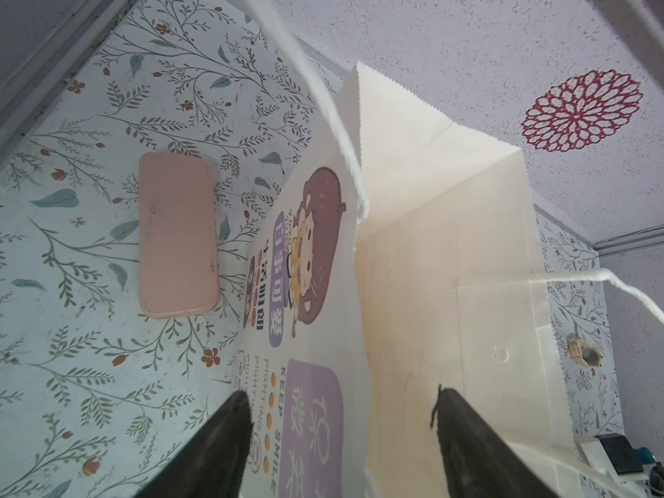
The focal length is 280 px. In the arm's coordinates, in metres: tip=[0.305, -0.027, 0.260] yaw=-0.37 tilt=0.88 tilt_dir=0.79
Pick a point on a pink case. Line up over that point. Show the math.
Pink case: pixel (178, 262)
Spot straight below the gripper: (345, 407)
Gap right in the picture ≈ -0.077 m
Gap up in the picture ≈ 0.093 m
Picture right, in the arm's axes = (cos(yaw), sin(yaw)) = (cos(-0.37), sin(-0.37)) = (0.932, -0.362)
Picture up, in the arm's axes = (-sin(yaw), cos(yaw)) = (0.362, 0.932)
Move = gap right × picture right + gap up × picture up = -0.077 × (0.932, -0.362) + 0.093 × (0.362, 0.932) = (-0.038, 0.115) m
Target = tip + move = (0.305, -0.027) + (-0.038, 0.115) = (0.267, 0.088) m
Length of the move = √((-0.038)² + 0.115²) = 0.121 m
Lined up to begin with (within 0.02 m)? 0.121 ≥ 0.02, so no
